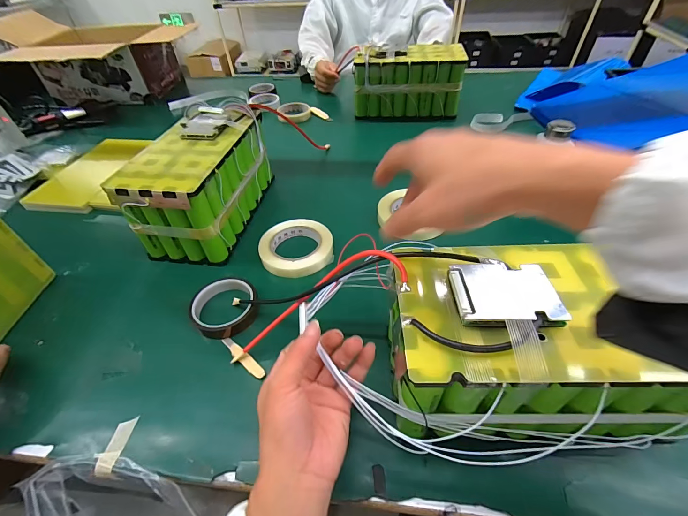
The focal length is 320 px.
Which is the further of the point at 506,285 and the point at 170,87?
the point at 170,87

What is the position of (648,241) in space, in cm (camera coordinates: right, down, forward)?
(13.9, -0.7, 14.4)

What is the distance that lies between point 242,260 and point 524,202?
1.511 ft

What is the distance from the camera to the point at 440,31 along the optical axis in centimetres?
106.4

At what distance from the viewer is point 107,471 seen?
32.3 cm

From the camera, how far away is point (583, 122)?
0.606 metres

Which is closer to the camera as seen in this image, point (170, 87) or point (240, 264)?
point (240, 264)

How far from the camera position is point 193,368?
40.7cm

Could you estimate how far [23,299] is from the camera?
1.540ft

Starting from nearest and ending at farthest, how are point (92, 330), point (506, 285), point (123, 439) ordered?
point (506, 285) < point (123, 439) < point (92, 330)

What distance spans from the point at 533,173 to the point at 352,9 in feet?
4.297

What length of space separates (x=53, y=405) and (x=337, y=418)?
34.8 cm

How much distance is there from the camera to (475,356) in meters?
0.237

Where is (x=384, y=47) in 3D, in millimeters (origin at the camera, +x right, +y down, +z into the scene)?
(104, -532, 805)

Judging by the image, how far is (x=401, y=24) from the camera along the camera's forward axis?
1.152 metres

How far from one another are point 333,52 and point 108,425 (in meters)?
1.304

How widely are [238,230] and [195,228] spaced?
0.098 m

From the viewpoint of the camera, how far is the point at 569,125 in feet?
1.667

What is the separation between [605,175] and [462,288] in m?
0.139

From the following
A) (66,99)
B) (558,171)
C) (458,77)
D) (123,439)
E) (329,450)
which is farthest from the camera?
(66,99)

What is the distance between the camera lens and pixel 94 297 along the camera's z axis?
19.55 inches

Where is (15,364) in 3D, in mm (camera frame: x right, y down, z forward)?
(-418, 136, 405)
